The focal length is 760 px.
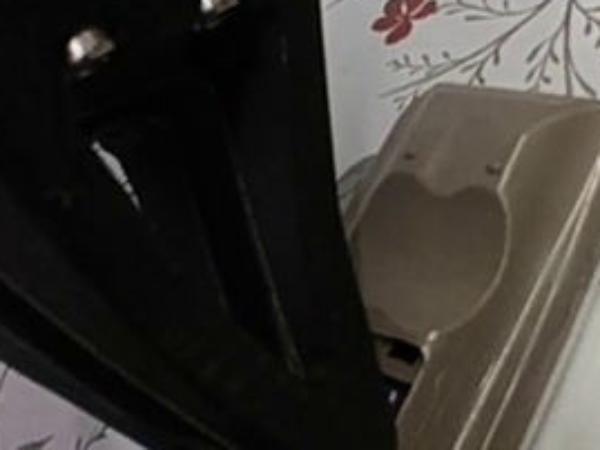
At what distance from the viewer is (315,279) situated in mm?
99

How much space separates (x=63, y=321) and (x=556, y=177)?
7.7 cm

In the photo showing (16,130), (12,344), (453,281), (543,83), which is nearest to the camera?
(16,130)

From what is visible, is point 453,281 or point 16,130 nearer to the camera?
point 16,130

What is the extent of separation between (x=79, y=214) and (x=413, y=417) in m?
0.058

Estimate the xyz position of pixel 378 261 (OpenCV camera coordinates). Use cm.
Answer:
(1.3, 0.6, 12.5)

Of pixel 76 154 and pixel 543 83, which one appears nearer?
pixel 76 154

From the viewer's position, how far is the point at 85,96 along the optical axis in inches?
3.08

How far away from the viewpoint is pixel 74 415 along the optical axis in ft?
0.586

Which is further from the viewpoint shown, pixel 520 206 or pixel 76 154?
pixel 520 206

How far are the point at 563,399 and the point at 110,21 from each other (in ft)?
0.288

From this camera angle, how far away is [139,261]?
0.077 m

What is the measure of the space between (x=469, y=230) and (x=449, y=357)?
0.021m

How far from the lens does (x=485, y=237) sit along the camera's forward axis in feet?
0.378

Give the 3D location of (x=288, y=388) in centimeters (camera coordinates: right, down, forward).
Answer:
(-0.2, 2.0, 9.0)

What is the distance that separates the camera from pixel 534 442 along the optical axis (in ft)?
0.372

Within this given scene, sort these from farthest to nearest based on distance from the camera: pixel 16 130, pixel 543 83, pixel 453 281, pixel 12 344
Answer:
1. pixel 543 83
2. pixel 453 281
3. pixel 12 344
4. pixel 16 130

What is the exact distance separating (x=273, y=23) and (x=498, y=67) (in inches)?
3.08

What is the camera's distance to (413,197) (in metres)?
0.127

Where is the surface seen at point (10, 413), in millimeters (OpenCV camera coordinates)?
(-80, 51, 194)

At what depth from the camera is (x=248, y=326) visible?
10.3 centimetres

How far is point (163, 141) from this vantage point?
104mm
